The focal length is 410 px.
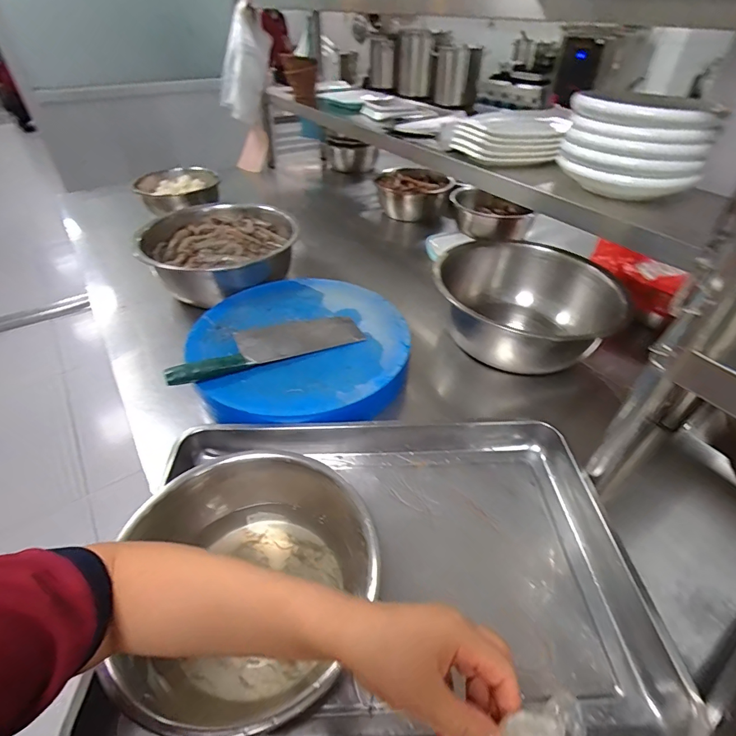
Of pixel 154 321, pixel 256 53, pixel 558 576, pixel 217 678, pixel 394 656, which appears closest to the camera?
pixel 394 656

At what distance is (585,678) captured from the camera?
440mm

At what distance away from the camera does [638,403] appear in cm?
49.2

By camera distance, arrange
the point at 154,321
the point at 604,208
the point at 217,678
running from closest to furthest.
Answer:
1. the point at 217,678
2. the point at 604,208
3. the point at 154,321

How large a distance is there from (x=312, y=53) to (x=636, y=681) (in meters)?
2.11

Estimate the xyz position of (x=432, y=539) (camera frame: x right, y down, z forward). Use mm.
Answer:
(90, 241, 579)

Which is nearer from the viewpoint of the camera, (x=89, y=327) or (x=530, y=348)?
(x=530, y=348)

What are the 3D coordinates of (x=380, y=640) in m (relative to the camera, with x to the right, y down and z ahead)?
(0.008, 0.171, 0.259)

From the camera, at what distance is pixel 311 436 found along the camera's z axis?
66.0cm

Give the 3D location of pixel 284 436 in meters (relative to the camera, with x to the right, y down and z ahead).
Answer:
(-0.131, 0.107, 0.649)

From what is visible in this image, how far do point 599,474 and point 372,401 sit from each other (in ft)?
1.15

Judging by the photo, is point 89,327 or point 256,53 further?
point 89,327

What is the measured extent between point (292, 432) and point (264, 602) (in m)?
0.37

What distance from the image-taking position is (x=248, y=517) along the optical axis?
55.6 cm

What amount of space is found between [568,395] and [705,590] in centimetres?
44.1

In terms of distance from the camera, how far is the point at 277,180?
71.45 inches

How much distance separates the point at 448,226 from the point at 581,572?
46.88 inches

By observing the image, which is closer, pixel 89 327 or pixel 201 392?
pixel 201 392

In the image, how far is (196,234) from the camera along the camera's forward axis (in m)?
1.06

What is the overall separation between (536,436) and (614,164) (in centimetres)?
56.3

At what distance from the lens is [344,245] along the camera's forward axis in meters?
1.23

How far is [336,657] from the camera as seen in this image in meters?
0.26

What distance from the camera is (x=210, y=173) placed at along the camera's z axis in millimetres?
1279
